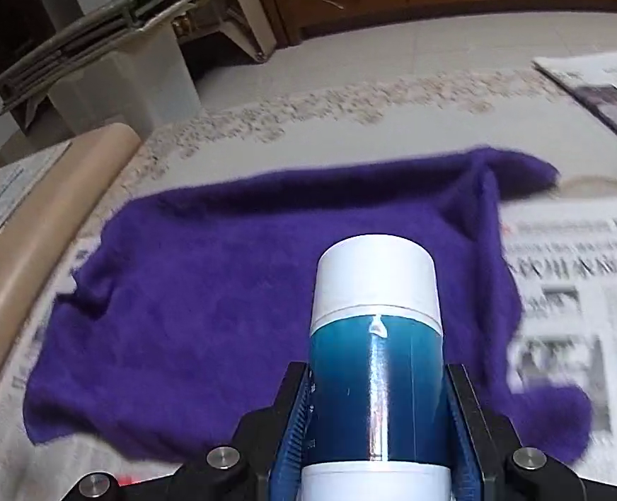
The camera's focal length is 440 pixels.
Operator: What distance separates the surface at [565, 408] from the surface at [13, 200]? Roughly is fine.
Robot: 69 centimetres.
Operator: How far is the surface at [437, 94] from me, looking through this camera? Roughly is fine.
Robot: 43 centimetres.
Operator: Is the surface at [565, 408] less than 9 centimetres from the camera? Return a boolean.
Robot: False
